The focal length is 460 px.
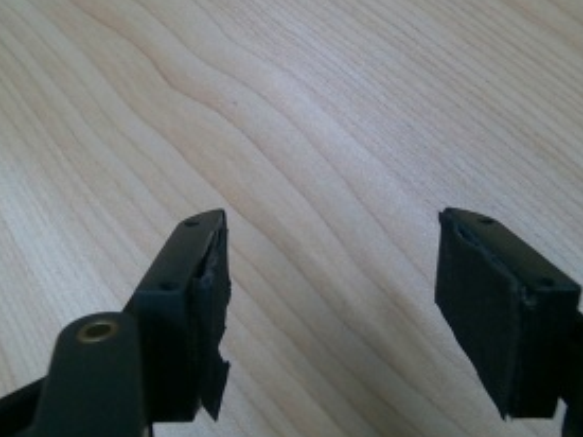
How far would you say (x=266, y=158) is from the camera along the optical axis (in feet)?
0.481

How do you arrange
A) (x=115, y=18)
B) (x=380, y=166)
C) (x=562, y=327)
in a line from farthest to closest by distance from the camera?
(x=115, y=18)
(x=380, y=166)
(x=562, y=327)

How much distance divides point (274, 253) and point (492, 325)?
0.071 m

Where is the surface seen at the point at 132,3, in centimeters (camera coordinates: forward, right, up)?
(17.3, -6.0, 8.2)

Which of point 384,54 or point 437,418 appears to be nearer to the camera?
point 437,418

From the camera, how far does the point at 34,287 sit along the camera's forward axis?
13.7cm

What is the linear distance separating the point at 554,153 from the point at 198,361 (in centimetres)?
12.4

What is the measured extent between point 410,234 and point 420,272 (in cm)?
1.2

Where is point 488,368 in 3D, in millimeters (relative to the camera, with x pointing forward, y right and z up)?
(79, 34, -26)

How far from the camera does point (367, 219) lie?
0.137m

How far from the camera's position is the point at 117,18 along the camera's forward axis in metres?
0.171

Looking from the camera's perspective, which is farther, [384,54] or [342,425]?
[384,54]

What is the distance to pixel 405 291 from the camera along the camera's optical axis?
0.423 feet

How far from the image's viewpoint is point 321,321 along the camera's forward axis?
0.128 m

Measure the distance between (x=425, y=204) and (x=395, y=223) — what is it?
0.011 meters

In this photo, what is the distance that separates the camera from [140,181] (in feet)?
0.482

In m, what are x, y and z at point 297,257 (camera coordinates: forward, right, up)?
(0.135, 0.002, -0.011)

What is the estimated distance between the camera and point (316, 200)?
0.140 metres

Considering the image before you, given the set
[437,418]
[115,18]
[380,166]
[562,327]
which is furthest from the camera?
[115,18]

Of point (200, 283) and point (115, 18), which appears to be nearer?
point (200, 283)

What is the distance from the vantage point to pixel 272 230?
0.453 feet

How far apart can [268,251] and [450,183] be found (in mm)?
59

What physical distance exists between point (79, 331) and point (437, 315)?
0.306ft
